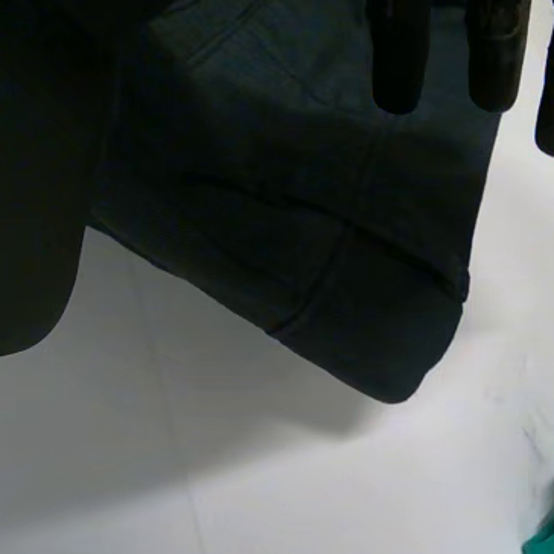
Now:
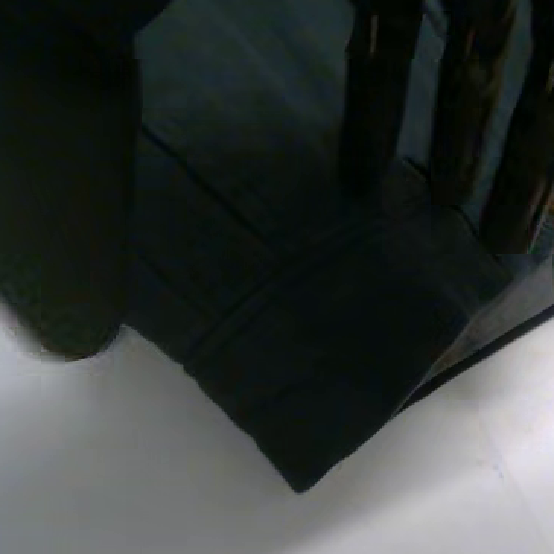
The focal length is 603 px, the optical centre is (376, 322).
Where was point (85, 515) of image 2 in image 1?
out of view
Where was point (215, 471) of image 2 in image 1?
out of view
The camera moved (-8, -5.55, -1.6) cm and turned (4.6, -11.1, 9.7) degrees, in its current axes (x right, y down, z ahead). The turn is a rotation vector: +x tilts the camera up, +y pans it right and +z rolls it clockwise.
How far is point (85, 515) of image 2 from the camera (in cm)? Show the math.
In image 1: out of view, so can't triangulate
Depth by eye ~ 11.6 cm
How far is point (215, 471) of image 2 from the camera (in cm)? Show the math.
In image 1: out of view, so can't triangulate
Depth by eye ~ 13.4 cm
